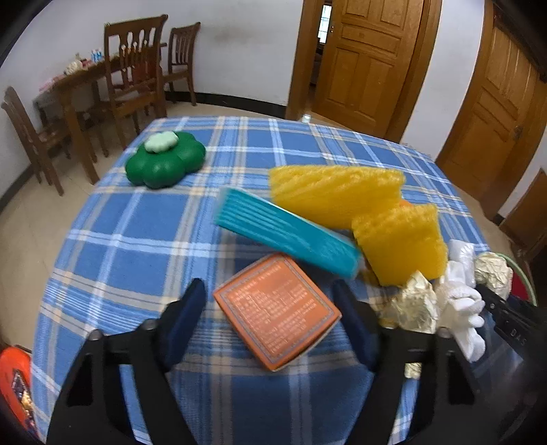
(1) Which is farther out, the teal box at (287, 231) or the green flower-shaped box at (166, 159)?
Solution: the green flower-shaped box
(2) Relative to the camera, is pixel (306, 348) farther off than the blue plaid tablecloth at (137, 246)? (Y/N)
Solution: N
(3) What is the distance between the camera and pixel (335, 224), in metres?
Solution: approx. 0.129 m
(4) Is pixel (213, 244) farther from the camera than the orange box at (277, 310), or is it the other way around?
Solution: pixel (213, 244)
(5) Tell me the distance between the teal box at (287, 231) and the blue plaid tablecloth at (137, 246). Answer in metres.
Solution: approx. 0.127 m
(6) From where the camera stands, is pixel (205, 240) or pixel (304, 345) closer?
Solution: pixel (304, 345)
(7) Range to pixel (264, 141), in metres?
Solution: approx. 0.269 m
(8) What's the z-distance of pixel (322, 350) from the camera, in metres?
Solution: approx. 0.115 m
